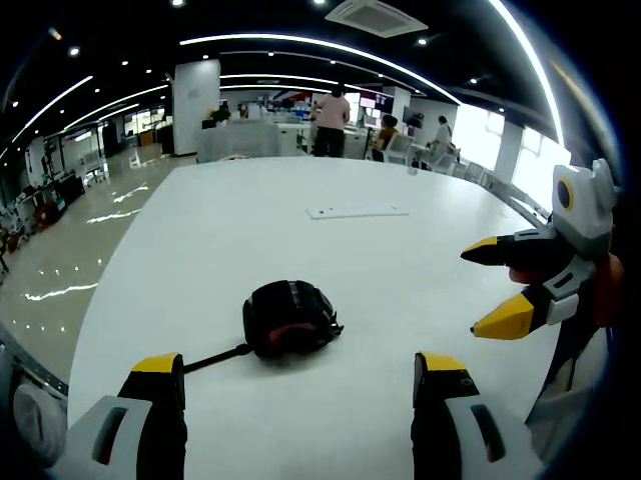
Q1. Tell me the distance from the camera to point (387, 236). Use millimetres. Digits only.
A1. 435

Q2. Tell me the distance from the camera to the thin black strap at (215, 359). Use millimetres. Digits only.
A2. 198

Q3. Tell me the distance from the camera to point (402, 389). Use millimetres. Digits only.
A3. 185

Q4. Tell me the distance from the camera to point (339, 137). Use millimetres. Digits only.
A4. 2776

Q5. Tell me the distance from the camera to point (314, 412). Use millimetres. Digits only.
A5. 166

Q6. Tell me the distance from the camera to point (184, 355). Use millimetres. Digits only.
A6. 194

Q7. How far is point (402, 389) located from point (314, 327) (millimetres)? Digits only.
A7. 130

